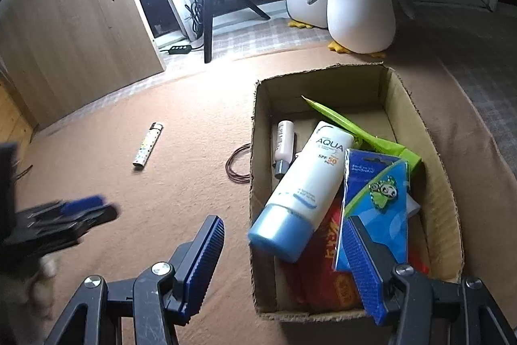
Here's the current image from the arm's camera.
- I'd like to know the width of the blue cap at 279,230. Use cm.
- 4.1 cm.
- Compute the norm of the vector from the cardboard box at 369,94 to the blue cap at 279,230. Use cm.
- 22.2 cm.
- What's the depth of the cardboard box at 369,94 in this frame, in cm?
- 30.4 cm.
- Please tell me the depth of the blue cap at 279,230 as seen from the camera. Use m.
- 0.168 m.
